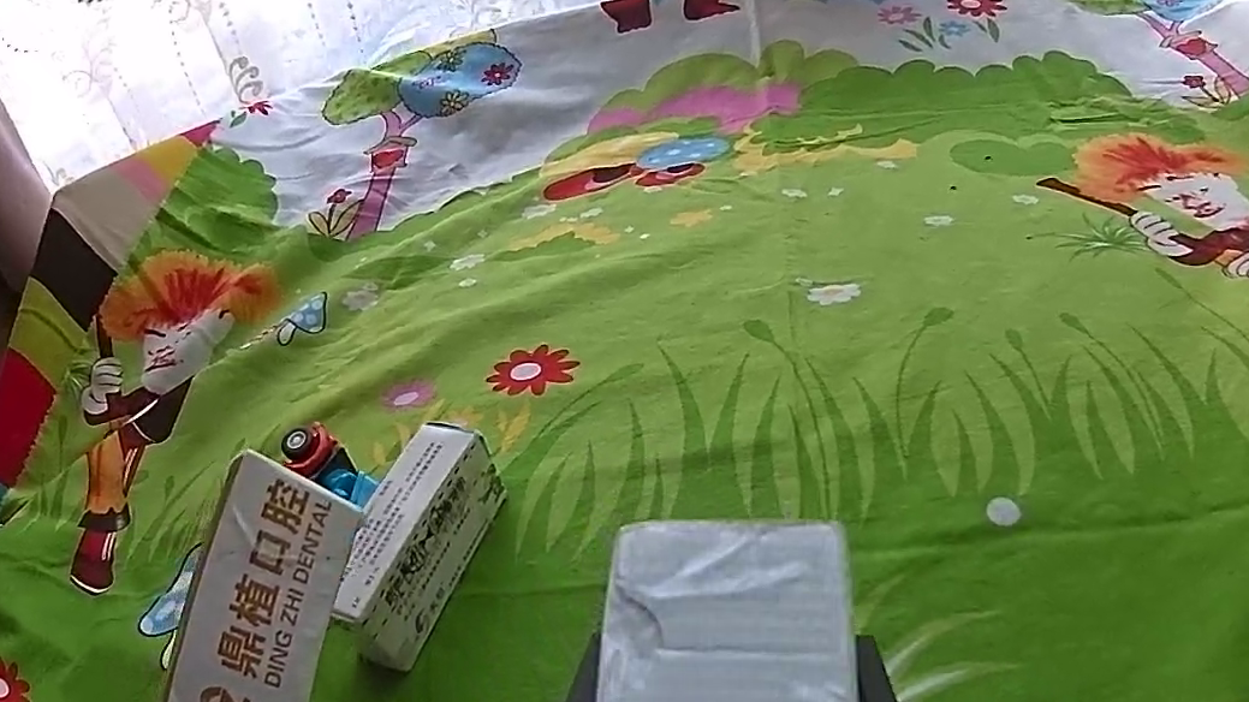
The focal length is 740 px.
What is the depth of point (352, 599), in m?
0.183
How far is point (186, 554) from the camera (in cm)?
25.4
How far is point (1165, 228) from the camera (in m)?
0.297
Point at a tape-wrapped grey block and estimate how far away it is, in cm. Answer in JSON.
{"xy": [725, 662], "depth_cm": 9.1}
